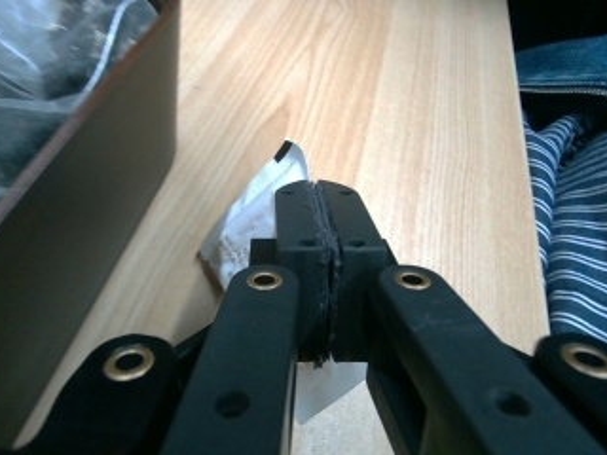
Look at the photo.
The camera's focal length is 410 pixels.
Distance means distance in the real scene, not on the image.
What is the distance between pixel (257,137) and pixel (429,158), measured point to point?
8.1cm
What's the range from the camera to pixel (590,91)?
25.9cm
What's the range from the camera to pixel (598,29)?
35.7cm
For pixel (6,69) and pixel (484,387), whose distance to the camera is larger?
pixel (6,69)
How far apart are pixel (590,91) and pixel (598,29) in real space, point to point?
14.8cm
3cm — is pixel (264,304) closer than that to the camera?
no
